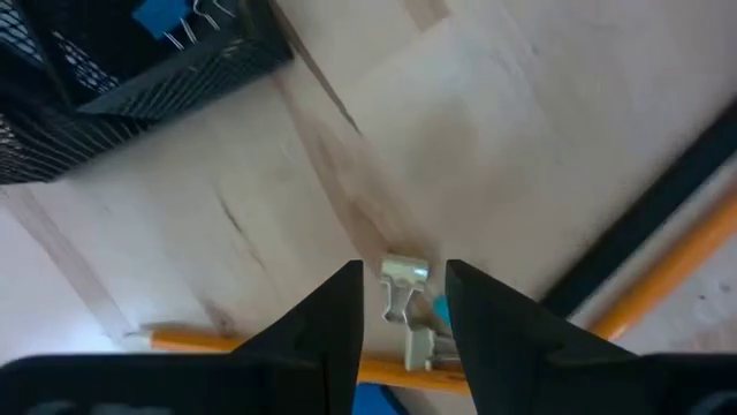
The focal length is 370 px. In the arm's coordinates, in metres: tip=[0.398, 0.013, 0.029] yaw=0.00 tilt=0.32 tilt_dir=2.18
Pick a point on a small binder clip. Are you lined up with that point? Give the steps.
Small binder clip: pixel (405, 302)
Spot straight below the gripper: (412, 261)
Gap right in the picture ≈ -0.002 m
Gap up in the picture ≈ -0.016 m
Picture right, in the arm's axes = (cos(yaw), sin(yaw)) = (cos(0.00), sin(0.00)) = (1.000, 0.000)
Picture up, in the arm's axes = (-sin(yaw), cos(yaw)) = (0.000, 1.000)
Move = gap right × picture right + gap up × picture up = -0.002 × (1.000, 0.000) + (-0.016) × (0.000, 1.000) = (-0.002, -0.016) m
New position = tip + move = (0.398, 0.013) + (-0.002, -0.016) = (0.396, -0.003) m
Length of the move = √((-0.002)² + (-0.016)²) = 0.016 m
Lined up (within 0.02 m)? 0.016 < 0.02, so yes
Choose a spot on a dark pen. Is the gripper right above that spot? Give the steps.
Dark pen: pixel (656, 213)
Spot straight below the gripper: (412, 261)
Gap right in the picture ≈ 0.076 m
Gap up in the picture ≈ 0.017 m
Picture right, in the arm's axes = (cos(yaw), sin(yaw)) = (cos(0.00), sin(0.00)) = (1.000, 0.000)
Picture up, in the arm's axes = (-sin(yaw), cos(yaw)) = (0.000, 1.000)
Move = gap right × picture right + gap up × picture up = 0.076 × (1.000, 0.000) + 0.017 × (0.000, 1.000) = (0.076, 0.017) m
New position = tip + move = (0.398, 0.013) + (0.076, 0.017) = (0.474, 0.030) m
Length of the move = √(0.076² + 0.017²) = 0.078 m
Lined up (within 0.02 m)? 0.078 ≥ 0.02, so no
